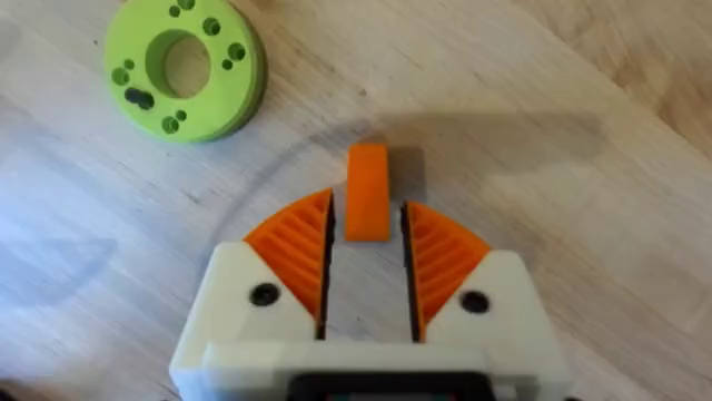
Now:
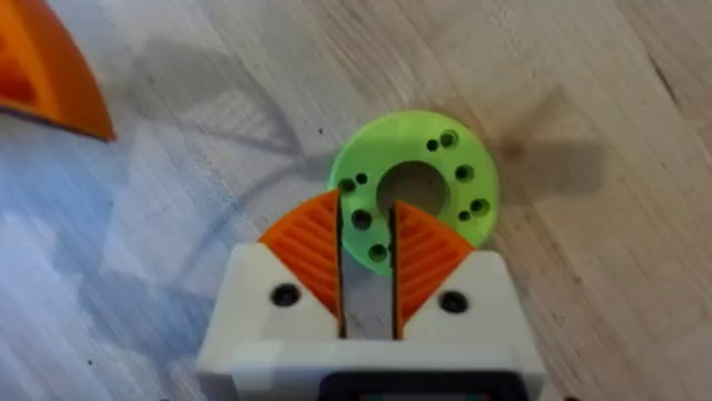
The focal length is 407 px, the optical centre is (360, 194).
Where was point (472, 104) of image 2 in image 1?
out of view
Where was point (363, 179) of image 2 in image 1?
[130, 65]
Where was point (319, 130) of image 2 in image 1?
[94, 41]
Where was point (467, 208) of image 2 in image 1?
[227, 56]
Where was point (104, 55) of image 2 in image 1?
out of view
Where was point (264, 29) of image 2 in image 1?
out of view
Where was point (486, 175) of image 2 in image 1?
[230, 20]
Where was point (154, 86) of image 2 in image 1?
out of view
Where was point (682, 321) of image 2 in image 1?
[465, 96]
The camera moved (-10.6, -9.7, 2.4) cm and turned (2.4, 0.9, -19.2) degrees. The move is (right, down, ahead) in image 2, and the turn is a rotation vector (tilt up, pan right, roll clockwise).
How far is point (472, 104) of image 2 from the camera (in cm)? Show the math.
Match in image 1: out of view, so can't triangulate
Depth: about 22.2 cm
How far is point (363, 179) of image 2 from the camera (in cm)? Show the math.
Match in image 1: (130, 65)
Lens distortion: small
Corrected for the turn = (130, 65) rotated by (-2.4, -0.9, 19.2) degrees = (178, 14)
Shift in x = 178 - 363 = -185 px
Pixels from centre = 178 - 360 = -182 px
Depth = (focal length * move right - pixels from centre * move ahead) / shift = (407 * (-10.6) - (-182) * 2.4) / (-185) = (-4314.2 - (-436.8)) / (-185) = -3877.4 / (-185) = 21.0 cm
